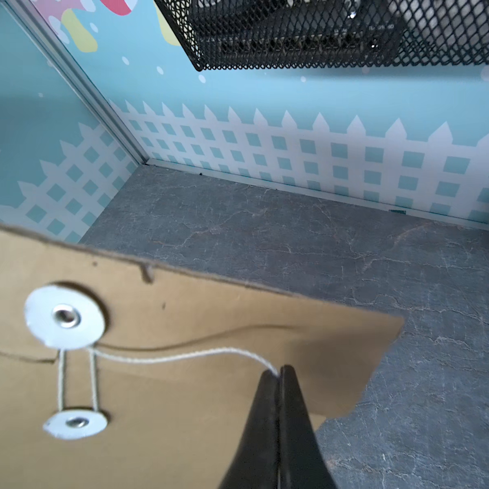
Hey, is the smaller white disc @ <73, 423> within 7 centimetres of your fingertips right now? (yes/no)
no
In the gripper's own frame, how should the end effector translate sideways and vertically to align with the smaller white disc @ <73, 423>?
8.8 centimetres to the left; 3.1 centimetres down
